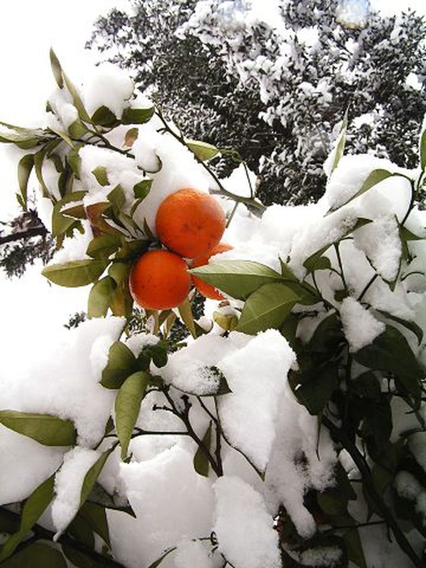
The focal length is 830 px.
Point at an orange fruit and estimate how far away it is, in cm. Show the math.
Position in the image: (190, 223)
Edge pixels: (155, 220), (224, 226)
Size in pixels = sqrt((224 - 155)^2 + (226 - 220)^2) = 69 px
Actual size: about 6.7 cm
Distance = focal length * actual size / size in pixels = 830 * 6.7 / 69 = 80.6 cm
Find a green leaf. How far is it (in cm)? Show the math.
Position in the image: (236, 276)
Edge pixels: (189, 271), (280, 278)
Size in pixels = sqrt((280 - 189)^2 + (278 - 271)^2) = 91 px
Actual size: about 7.5 cm
Distance = focal length * actual size / size in pixels = 830 * 7.5 / 91 = 68.4 cm
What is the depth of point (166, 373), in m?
0.68
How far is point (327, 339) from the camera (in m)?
0.73
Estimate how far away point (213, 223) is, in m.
0.81
